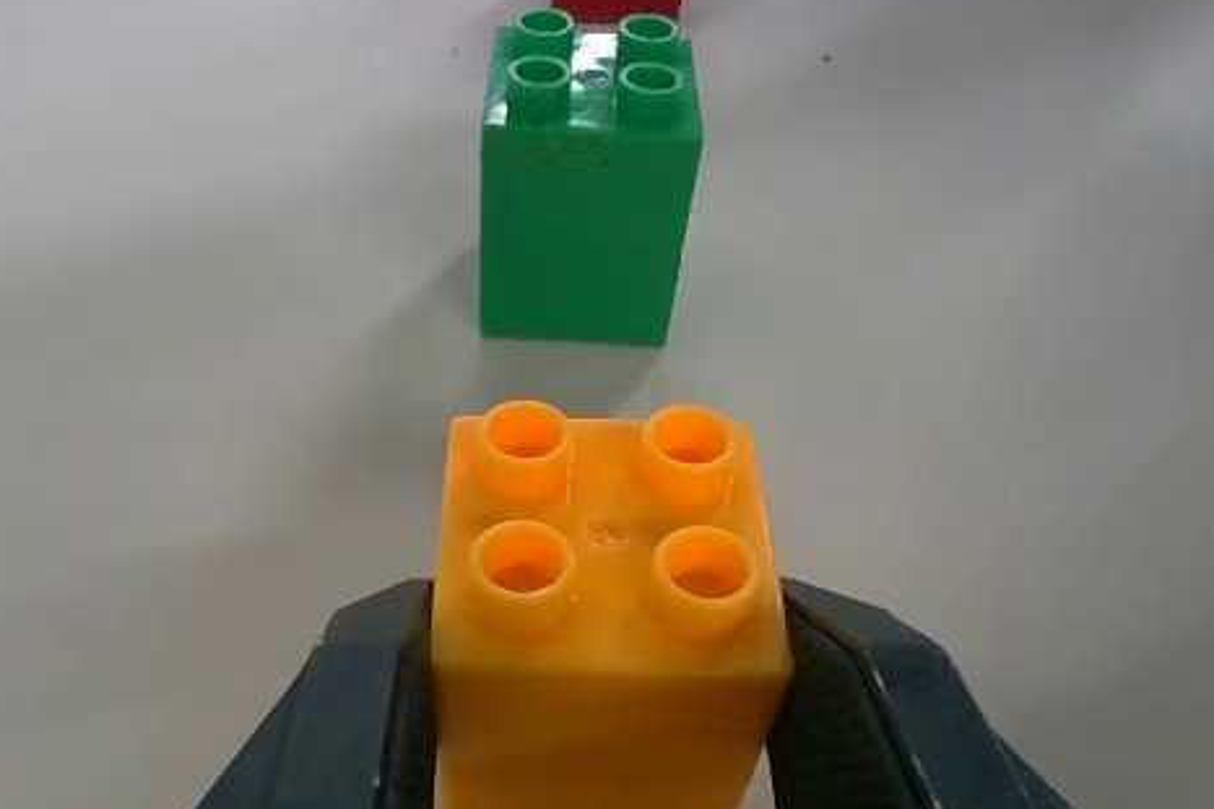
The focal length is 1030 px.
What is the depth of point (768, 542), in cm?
9.6
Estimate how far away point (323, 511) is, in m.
0.152
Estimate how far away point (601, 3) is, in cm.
24.9
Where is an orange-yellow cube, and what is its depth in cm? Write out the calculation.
Location: (607, 628)
Opposite edges: (435, 628), (786, 639)
Apparent size = √((786 - 435)² + (639 - 628)²) = 351 px
True size ≈ 3.0 cm
Distance from the camera = focal length × true size / apparent size = 1030 × 3.0 / 351 = 8.8 cm
